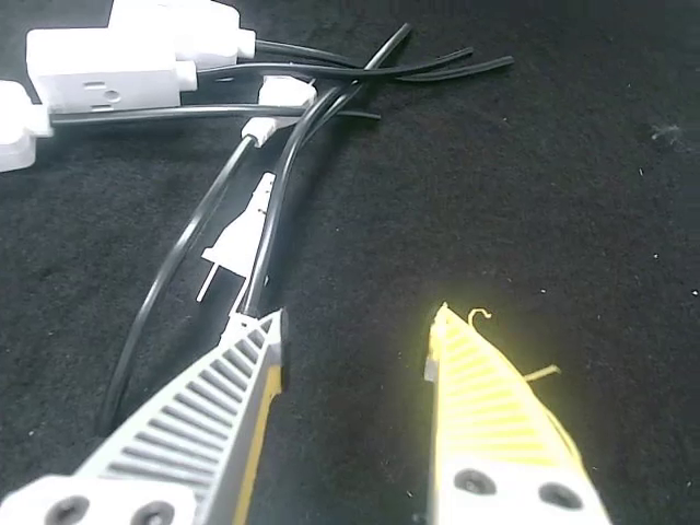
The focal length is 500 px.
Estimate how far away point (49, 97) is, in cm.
17.6
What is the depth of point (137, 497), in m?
0.070
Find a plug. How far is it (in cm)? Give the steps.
Location: (25, 123)
Edge pixels: (26, 91), (26, 166)
Span in the image = 166 − 91 = 75 px
Actual span ≈ 2.7 cm
Depth = focal length × actual span ÷ span in the image = 500 × 2.7 ÷ 75 = 18.0 cm
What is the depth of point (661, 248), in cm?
22.5
